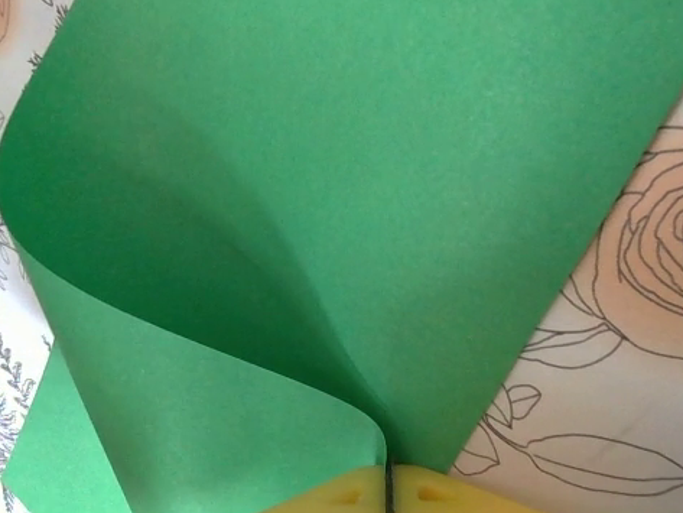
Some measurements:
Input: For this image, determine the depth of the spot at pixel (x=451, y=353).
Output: Estimated at 7.8 cm.
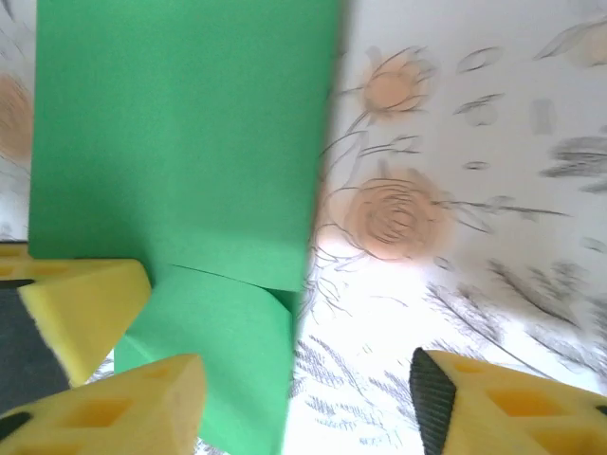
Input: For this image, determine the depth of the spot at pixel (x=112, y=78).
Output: Estimated at 13.1 cm.
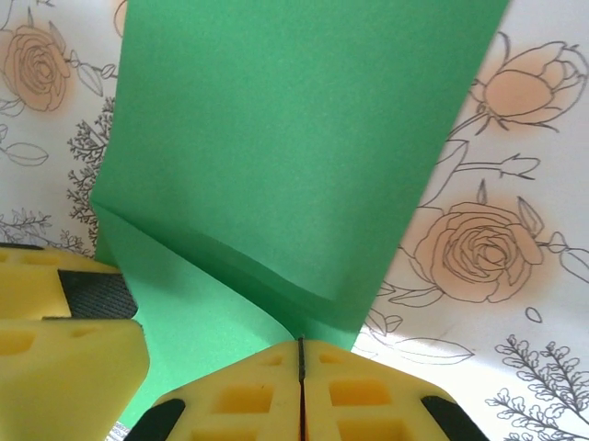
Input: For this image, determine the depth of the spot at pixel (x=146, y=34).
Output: Estimated at 10.3 cm.
